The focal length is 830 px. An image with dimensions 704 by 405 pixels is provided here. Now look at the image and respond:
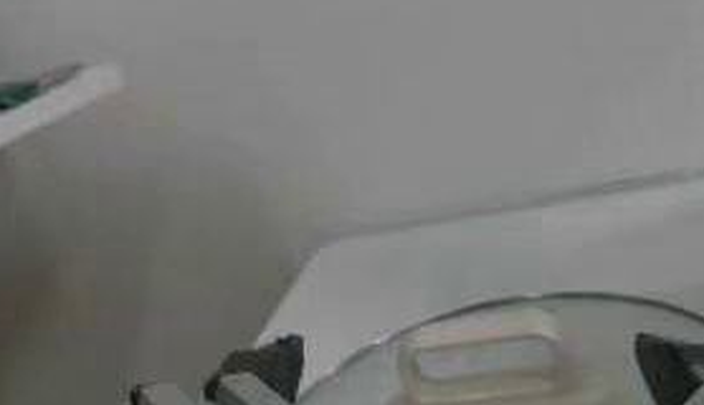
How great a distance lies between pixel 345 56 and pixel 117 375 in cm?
43.5

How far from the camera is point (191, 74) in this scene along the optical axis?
761mm

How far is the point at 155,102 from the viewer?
78.1cm

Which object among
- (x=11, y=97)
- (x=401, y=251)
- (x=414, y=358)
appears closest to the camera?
(x=414, y=358)

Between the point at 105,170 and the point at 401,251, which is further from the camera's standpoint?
the point at 105,170

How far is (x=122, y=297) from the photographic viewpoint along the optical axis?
872mm

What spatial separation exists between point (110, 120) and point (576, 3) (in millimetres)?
441

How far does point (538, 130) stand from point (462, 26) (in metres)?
0.11

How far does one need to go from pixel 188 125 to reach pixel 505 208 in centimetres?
30.0

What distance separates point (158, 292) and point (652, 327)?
1.717ft

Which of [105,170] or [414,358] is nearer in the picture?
[414,358]

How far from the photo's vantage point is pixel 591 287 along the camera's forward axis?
559mm

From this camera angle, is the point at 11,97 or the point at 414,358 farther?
the point at 11,97

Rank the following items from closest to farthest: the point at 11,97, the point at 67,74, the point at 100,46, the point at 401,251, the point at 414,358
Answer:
the point at 414,358, the point at 11,97, the point at 67,74, the point at 401,251, the point at 100,46

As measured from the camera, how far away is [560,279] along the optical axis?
57.9 cm

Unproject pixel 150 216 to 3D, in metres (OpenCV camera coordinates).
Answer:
(-0.192, 0.012, 0.827)

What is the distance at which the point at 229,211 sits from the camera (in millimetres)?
803

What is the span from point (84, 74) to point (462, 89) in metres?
0.30

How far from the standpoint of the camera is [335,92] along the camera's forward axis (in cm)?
73.1

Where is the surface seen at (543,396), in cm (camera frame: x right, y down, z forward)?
(9.5, 9.5, 40.8)

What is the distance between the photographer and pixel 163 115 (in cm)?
78.4

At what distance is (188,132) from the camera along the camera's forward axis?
30.86 inches

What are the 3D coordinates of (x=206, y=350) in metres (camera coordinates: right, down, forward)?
(-0.145, 0.148, 0.869)
